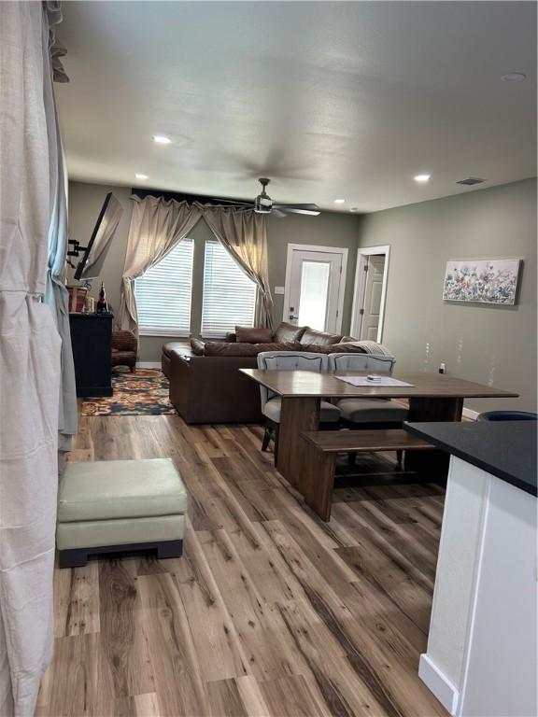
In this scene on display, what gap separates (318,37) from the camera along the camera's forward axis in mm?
2697

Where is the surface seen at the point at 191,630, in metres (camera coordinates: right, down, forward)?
(-0.31, 1.09, 2.03)

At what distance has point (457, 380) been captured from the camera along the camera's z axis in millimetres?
4273

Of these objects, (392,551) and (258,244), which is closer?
(392,551)

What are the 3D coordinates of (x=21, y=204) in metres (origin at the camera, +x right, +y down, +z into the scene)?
(-0.78, -0.48, 1.60)

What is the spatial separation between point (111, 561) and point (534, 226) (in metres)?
5.14

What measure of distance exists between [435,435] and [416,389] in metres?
1.96

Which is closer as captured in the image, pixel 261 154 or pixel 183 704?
pixel 183 704

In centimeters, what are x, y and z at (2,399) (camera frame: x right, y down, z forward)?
(-78, 12, 150)

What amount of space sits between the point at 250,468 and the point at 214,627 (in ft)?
6.01

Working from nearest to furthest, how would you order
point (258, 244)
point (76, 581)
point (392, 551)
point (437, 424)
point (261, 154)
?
1. point (437, 424)
2. point (76, 581)
3. point (392, 551)
4. point (261, 154)
5. point (258, 244)

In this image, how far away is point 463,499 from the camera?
5.45 ft

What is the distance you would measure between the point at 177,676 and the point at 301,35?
2.99 m

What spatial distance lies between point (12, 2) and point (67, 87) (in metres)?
2.45

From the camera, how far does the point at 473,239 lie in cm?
615

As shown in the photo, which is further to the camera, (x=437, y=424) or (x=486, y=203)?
(x=486, y=203)

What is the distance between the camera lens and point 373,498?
3512 millimetres

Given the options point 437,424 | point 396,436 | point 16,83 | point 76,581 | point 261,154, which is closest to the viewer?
point 16,83

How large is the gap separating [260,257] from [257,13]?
19.2 ft

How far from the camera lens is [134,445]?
13.8 ft

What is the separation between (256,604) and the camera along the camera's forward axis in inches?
88.1

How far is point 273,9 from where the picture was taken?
245 centimetres

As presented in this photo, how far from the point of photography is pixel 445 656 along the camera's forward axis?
68.3 inches
